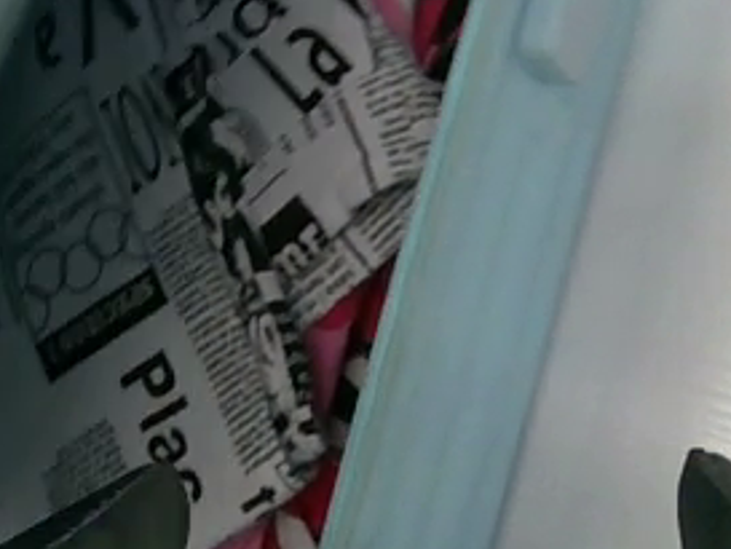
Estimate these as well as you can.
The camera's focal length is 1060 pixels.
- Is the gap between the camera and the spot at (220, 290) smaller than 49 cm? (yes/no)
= yes
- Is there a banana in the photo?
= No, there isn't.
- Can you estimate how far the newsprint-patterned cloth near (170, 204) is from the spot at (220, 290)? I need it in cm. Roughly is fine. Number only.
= 4
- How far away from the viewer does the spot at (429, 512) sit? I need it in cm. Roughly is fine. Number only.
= 31
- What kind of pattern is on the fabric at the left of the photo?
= It has a black-and-white newspaper-style print with words and blocks of text.
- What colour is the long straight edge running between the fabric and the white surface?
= Pale blue
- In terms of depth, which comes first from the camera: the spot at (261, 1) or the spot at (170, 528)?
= spot at (170, 528)
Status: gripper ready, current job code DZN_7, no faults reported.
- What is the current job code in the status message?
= DZN_7
